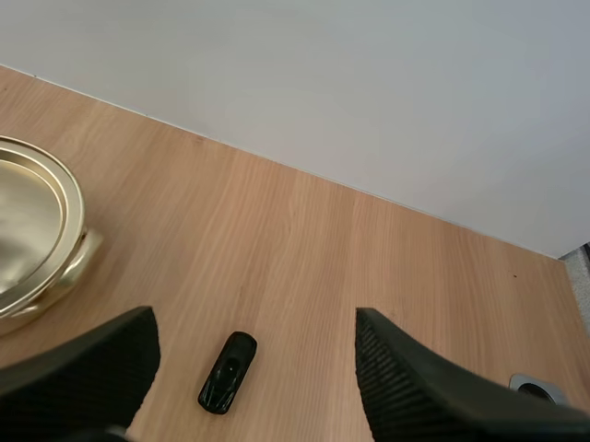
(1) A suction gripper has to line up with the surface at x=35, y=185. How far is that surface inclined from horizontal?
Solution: 7 deg
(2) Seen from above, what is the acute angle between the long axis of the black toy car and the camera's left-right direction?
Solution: 67 deg
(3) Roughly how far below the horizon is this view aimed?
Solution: 53 deg
